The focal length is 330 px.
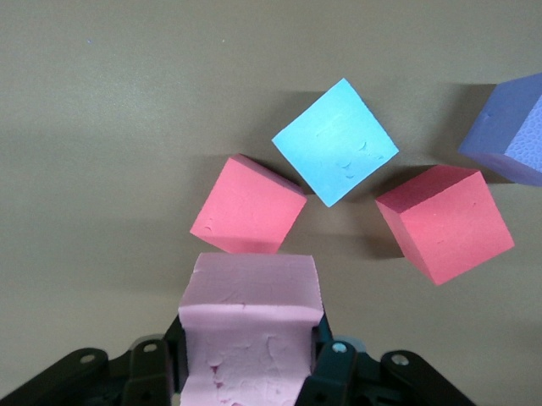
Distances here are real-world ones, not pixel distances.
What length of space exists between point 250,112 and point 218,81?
1.36 inches

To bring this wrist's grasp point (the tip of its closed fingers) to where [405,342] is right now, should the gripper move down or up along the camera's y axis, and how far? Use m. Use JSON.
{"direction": "down", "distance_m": 0.066}

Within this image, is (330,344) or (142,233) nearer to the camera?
(330,344)

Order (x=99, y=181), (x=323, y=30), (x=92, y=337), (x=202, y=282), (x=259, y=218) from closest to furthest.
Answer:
(x=202, y=282) < (x=259, y=218) < (x=323, y=30) < (x=99, y=181) < (x=92, y=337)

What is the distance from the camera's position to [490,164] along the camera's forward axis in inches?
10.15

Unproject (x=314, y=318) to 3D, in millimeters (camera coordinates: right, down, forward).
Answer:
(16, 44, 129)

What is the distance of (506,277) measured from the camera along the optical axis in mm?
294

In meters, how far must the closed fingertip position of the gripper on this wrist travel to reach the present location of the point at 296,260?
0.041

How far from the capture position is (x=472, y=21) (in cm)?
25.3

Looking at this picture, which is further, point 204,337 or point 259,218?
point 259,218

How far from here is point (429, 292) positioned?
11.70 inches

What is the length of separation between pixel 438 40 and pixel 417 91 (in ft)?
0.134

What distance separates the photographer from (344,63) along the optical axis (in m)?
0.260

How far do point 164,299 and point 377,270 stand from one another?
0.641 feet

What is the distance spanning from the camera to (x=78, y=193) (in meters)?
0.282

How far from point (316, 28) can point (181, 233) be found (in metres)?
0.202

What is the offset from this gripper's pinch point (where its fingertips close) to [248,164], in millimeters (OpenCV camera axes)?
(-8, -92, 69)

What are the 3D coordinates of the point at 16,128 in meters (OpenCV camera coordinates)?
(-0.215, -0.065, 0.272)

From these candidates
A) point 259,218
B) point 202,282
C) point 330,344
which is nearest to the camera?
point 330,344

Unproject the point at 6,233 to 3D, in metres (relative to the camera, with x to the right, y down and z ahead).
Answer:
(-0.238, 0.024, 0.290)

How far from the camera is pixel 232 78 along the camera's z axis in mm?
263

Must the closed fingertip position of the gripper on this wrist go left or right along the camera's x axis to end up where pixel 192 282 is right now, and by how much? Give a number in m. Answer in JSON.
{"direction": "left", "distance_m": 0.025}

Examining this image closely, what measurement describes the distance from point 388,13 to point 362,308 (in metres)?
0.248

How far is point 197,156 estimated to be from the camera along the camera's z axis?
0.275m

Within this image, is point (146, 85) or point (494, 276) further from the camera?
point (494, 276)

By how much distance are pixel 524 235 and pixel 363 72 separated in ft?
0.661

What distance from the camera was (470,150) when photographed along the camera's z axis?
25.6cm
